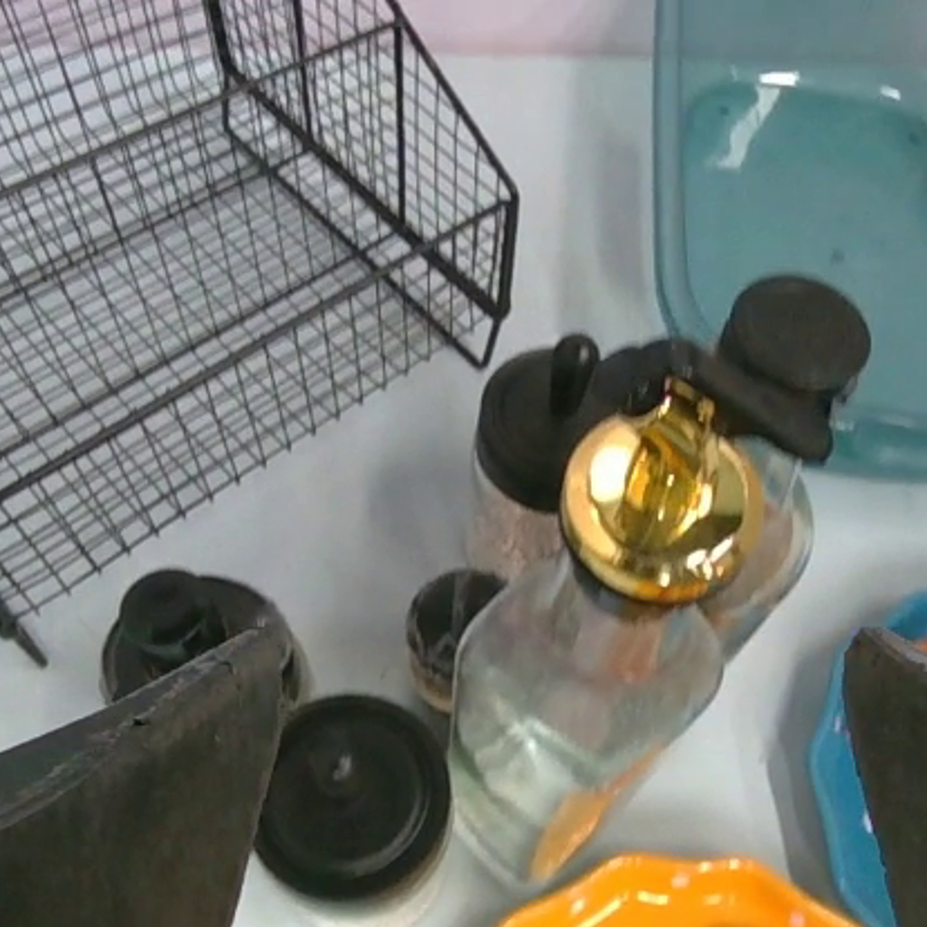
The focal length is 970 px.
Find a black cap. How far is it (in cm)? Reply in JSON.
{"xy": [357, 811], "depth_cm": 28.3}
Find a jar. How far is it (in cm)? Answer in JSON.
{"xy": [534, 415], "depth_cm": 35.6}
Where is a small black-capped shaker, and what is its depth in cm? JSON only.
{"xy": [184, 610], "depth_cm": 26.8}
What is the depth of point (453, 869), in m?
0.382
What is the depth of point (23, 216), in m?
0.501
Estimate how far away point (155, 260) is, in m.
0.499
